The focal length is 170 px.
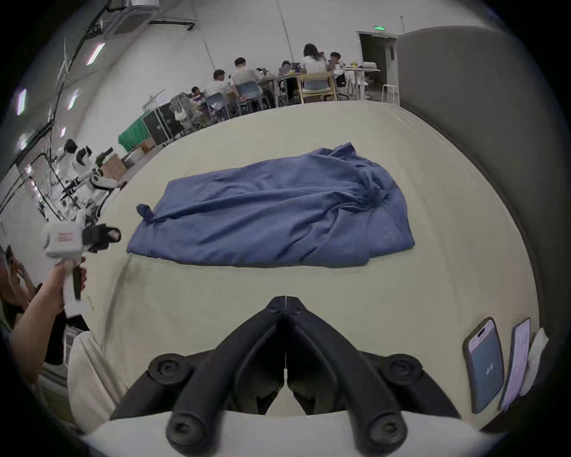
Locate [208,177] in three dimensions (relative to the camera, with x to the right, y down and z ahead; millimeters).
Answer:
(-236, -158, 473)

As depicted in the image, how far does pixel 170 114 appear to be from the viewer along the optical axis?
3713 mm

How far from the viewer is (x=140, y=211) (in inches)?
15.15

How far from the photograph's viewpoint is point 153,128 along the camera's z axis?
353.8 centimetres

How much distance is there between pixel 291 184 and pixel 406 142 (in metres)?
0.420

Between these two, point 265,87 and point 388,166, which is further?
point 265,87

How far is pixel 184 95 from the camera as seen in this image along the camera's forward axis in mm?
2395

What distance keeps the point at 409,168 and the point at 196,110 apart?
421.9 cm

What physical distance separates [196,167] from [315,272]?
0.583m

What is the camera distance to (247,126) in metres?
0.785

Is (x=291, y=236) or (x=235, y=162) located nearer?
(x=291, y=236)

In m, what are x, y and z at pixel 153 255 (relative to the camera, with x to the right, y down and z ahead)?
(-0.306, 0.061, 0.312)

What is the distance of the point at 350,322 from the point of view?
0.574 feet

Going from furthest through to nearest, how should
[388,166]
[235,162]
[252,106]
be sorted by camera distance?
[252,106] → [235,162] → [388,166]

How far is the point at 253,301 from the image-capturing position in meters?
0.218

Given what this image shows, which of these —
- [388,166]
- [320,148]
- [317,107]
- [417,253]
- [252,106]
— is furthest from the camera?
[252,106]

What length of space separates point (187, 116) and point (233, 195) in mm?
3847

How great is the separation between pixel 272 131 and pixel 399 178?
52.6cm

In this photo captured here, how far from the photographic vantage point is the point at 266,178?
38.5 cm

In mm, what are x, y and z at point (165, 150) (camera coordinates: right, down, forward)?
(-1039, -682, 1130)

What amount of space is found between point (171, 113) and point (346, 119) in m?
5.906

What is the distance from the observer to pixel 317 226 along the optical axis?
0.263 meters
